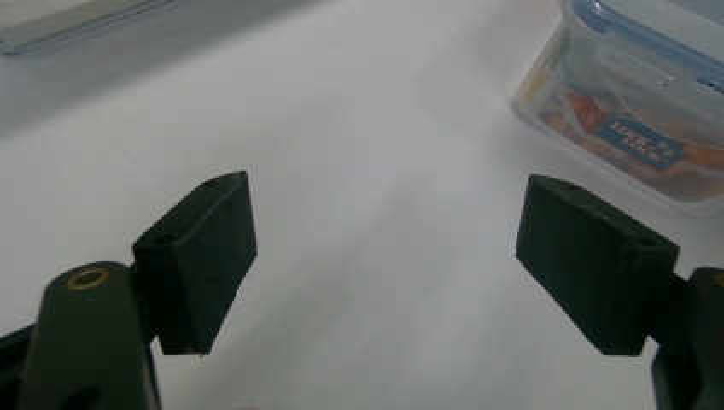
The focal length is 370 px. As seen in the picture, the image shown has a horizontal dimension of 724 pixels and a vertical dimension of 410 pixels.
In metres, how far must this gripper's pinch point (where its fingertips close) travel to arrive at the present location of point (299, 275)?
0.05

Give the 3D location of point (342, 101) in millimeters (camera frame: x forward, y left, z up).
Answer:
(191, 9, 53)

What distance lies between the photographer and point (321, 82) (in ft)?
0.64

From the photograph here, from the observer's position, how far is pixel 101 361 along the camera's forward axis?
0.167ft

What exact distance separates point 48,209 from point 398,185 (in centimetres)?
14.3

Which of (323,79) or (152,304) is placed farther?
(323,79)

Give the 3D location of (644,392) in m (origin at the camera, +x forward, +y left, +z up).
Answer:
(0.139, -0.108, -0.071)

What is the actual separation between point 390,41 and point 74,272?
19.9 cm

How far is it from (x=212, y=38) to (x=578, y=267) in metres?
0.21

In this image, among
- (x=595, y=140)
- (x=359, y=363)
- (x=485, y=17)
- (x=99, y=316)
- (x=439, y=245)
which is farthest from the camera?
(x=485, y=17)

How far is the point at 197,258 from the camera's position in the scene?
7.4cm

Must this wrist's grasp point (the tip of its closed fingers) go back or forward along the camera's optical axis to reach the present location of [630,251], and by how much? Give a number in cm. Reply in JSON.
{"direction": "back", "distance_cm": 4.2}

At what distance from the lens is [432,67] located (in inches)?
8.39

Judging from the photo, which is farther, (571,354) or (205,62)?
(205,62)

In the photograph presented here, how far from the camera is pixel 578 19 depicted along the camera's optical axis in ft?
0.48

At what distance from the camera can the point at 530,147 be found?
19.2 centimetres

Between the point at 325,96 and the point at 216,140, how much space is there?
59mm

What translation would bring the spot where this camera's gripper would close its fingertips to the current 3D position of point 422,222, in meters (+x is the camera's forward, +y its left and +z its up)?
(0.050, -0.017, -0.002)

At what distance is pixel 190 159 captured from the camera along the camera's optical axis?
0.536 feet

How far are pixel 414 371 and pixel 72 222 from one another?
5.59 inches

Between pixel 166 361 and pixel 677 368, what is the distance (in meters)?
0.14

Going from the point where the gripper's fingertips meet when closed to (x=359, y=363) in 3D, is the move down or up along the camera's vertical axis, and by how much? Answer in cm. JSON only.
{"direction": "down", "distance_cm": 5.0}

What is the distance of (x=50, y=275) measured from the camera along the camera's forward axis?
13.2cm

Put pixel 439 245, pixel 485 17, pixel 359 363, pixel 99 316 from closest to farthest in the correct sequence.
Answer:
pixel 99 316, pixel 359 363, pixel 439 245, pixel 485 17

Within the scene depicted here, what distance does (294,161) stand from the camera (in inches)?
6.68

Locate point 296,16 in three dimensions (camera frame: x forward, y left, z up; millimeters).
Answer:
(220, 38, 112)

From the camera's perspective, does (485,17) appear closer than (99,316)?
No
